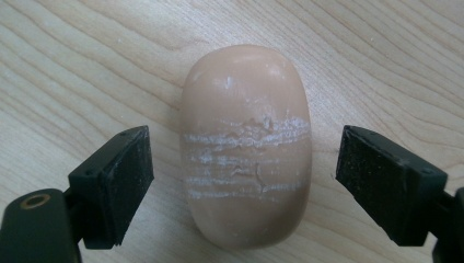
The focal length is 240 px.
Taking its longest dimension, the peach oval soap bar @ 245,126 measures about 87 millimeters.
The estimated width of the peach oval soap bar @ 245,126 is 54 millimeters.
